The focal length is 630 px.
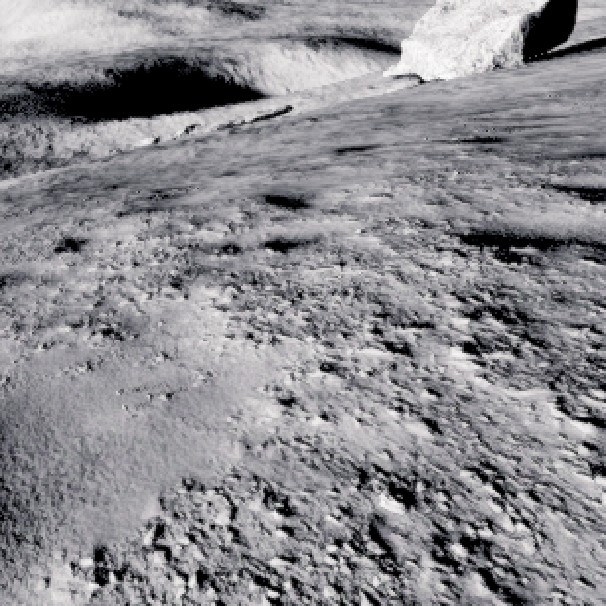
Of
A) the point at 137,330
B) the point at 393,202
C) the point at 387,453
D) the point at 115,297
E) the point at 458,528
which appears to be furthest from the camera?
the point at 393,202

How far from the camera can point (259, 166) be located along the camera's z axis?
381 inches

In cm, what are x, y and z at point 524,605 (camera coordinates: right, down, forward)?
(46, 64, 162)

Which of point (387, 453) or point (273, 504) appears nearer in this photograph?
point (273, 504)

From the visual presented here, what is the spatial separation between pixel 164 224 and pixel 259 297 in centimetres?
244

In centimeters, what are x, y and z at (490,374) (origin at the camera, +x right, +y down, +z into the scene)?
(64, 23, 251)

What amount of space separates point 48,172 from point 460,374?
51.4ft

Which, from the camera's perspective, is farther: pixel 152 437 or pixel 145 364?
pixel 145 364

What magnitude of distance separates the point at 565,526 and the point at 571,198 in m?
3.06

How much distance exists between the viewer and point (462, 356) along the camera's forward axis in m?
2.64

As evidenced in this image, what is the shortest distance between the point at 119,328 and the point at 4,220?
5.45m

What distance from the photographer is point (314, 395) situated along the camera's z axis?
8.11ft

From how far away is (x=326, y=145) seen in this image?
11283 millimetres

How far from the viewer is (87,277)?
446 centimetres

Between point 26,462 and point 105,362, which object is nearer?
point 26,462

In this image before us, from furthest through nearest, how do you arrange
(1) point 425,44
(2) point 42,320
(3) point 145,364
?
(1) point 425,44, (2) point 42,320, (3) point 145,364

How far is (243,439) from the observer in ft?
7.45

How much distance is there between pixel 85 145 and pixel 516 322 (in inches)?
2443

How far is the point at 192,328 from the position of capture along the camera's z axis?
128 inches

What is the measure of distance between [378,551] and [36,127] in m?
77.8

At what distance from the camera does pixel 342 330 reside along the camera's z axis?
116 inches

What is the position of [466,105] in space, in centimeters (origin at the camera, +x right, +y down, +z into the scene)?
(339, -427, 1388)

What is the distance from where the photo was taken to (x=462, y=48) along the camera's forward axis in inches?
985
